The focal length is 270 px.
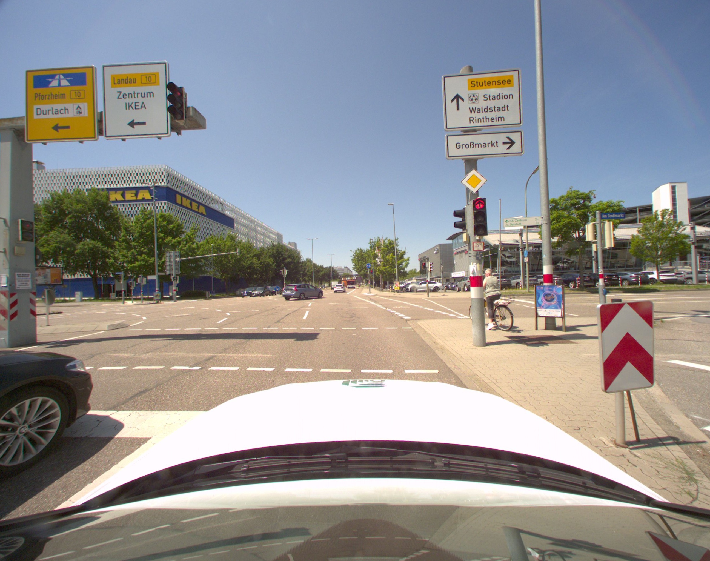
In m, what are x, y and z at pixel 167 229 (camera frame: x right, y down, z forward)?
(-33.88, -8.55, 46.68)

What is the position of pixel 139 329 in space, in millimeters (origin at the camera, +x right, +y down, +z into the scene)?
(-7715, 1735, 9310)

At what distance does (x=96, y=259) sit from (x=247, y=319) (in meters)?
48.7

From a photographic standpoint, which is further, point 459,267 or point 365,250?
point 365,250

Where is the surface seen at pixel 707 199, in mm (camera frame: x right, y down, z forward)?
(104463, -23533, 79857)

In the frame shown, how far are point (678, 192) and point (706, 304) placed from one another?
99.8m

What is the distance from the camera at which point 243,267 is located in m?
54.5

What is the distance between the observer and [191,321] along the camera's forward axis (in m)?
11.0

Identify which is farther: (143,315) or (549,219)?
(549,219)

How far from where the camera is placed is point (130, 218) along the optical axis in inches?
2030

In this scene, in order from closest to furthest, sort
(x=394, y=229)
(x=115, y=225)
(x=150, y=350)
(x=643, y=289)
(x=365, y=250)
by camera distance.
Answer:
(x=150, y=350), (x=643, y=289), (x=394, y=229), (x=115, y=225), (x=365, y=250)

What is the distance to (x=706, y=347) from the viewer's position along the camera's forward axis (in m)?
5.26

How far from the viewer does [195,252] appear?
4941cm

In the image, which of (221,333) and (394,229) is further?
(394,229)

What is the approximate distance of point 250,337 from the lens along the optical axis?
724cm

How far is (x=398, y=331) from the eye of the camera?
7759 mm

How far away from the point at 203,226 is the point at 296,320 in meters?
76.3

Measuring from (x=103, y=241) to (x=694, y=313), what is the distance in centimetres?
6610

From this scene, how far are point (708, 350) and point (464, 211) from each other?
526 cm

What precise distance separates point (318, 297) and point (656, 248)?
102 feet

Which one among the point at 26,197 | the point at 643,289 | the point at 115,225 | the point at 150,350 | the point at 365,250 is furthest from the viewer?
the point at 365,250

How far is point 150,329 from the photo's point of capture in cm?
924

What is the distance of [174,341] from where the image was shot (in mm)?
7063
